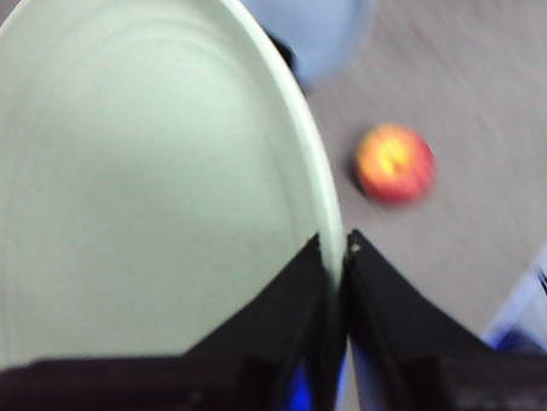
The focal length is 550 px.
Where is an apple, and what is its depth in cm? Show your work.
Pixel: (395, 160)
Edges: (356, 170), (433, 157)
Size in the image = √((433 − 356)² + (170 − 157)²) = 78 px
Physical size ≈ 7.3 cm
Depth = focal length × physical size ÷ size in the image = 550 × 7.3 ÷ 78 = 51.5 cm
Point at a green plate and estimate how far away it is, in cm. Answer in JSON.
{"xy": [138, 173], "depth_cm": 19.2}
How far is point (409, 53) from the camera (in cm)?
63.3
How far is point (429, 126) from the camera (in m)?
0.591
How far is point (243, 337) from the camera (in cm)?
8.4
